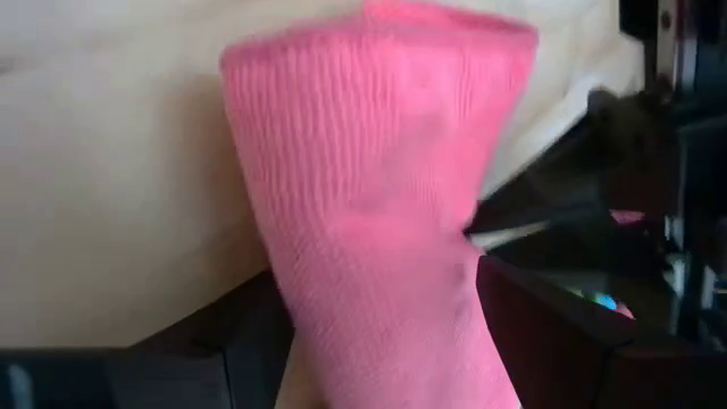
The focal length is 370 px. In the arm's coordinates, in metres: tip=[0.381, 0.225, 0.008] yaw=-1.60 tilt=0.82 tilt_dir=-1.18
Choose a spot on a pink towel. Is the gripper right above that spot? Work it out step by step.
Pink towel: pixel (375, 205)
Where the gripper would land: (396, 269)
Offset right in the picture ≈ -0.021 m
Offset up in the picture ≈ 0.020 m
Picture right, in the arm's axes = (cos(yaw), sin(yaw)) = (cos(-1.60), sin(-1.60)) = (-0.029, -1.000)
Picture up, in the arm's axes = (-sin(yaw), cos(yaw)) = (1.000, -0.029)
Move = offset right * picture right + offset up * picture up = -0.021 * (-0.029, -1.000) + 0.020 * (1.000, -0.029) = (0.021, 0.020) m
Goal = tip + move = (0.381, 0.225) + (0.021, 0.020) = (0.402, 0.245) m
Distance to move = sqrt(0.021^2 + 0.020^2) = 0.029 m
Lined up (within 0.02 m)? 0.029 >= 0.02, so no
